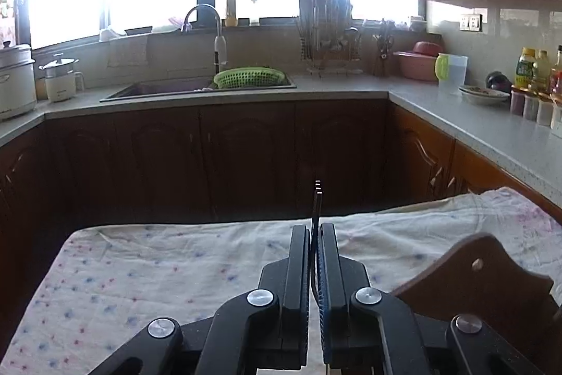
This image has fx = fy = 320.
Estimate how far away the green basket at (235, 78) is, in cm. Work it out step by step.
Real span ≈ 29.8 cm
Edges: (213, 79), (285, 75)
Span in pixels = √((285 − 213)² + (79 − 75)²) = 72 px
Distance from the camera = focal length × real span ÷ span in pixels = 320 × 29.8 ÷ 72 = 132.4 cm
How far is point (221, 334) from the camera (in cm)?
6.3
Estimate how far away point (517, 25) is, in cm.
111.7
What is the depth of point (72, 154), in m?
1.060
